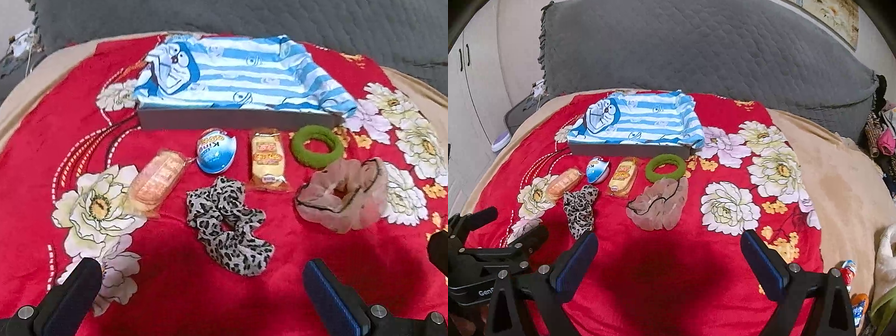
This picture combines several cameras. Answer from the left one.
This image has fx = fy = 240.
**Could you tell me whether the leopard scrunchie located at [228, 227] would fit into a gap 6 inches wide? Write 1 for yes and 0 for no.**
1

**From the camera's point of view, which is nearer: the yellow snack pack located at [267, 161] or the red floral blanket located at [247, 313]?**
The red floral blanket, by the look of it.

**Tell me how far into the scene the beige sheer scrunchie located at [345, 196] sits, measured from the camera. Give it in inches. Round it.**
That's 9 inches.

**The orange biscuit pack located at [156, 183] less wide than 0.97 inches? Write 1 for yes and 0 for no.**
0

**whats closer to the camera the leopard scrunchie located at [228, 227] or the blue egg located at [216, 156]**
The leopard scrunchie is nearer.

